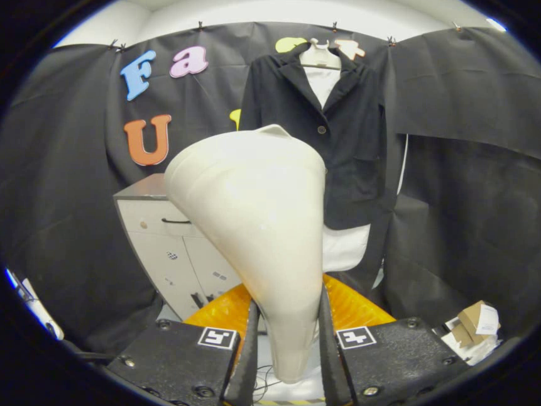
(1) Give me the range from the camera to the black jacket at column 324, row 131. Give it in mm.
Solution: It's about 462 millimeters away.
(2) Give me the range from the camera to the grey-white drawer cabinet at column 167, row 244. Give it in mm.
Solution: It's about 667 millimeters away.
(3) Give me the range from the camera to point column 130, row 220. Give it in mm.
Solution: It's about 633 millimeters away.
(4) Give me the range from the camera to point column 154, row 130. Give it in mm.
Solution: It's about 817 millimeters away.
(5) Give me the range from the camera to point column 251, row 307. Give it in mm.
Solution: It's about 100 millimeters away.
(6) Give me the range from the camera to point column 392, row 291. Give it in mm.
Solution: It's about 1036 millimeters away.
